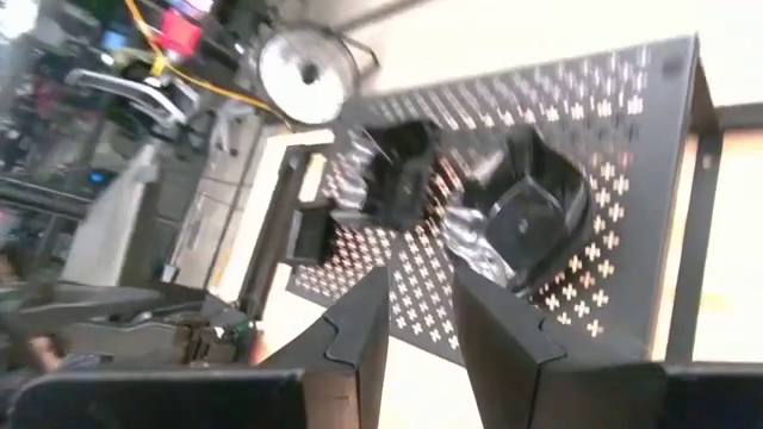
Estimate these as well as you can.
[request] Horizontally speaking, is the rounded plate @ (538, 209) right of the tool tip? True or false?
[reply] True.
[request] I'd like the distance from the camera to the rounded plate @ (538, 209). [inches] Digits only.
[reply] 8
